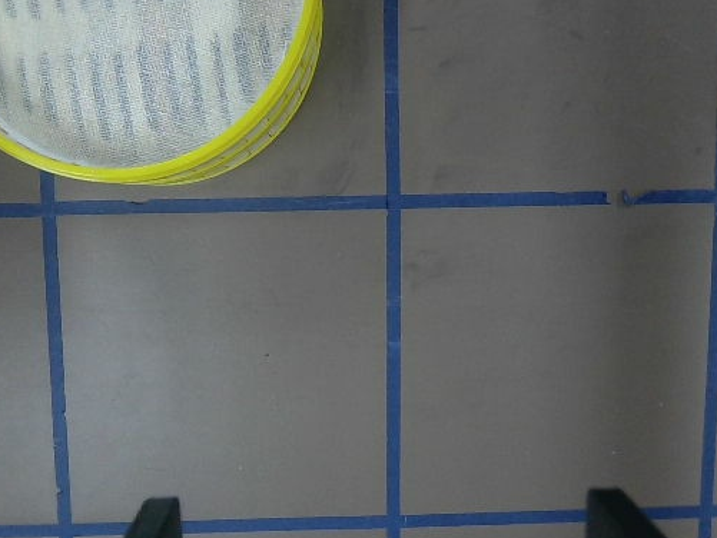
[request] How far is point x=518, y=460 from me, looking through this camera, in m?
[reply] 0.503m or so.
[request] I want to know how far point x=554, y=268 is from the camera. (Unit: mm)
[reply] Somewhere near 486mm.
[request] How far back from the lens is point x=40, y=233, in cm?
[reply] Maybe 46.2cm.
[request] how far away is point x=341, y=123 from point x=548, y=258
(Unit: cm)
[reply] It comes to 17.9cm.
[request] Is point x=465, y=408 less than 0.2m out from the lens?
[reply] Nope.
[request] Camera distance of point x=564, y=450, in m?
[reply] 0.504m or so.
